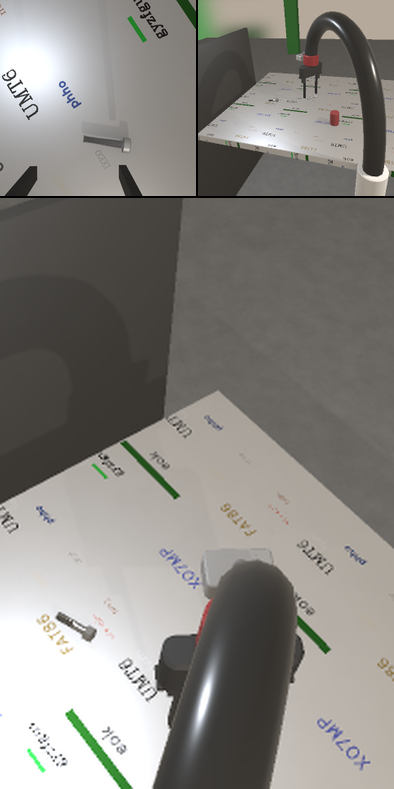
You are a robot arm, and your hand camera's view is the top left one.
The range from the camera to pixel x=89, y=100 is 0.20 m.
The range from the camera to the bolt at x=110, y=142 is 0.19 m.
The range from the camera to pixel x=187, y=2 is 0.20 m.
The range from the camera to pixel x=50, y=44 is 0.20 m.
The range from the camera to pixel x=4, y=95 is 0.20 m.
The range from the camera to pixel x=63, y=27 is 0.20 m.
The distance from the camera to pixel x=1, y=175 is 0.20 m.
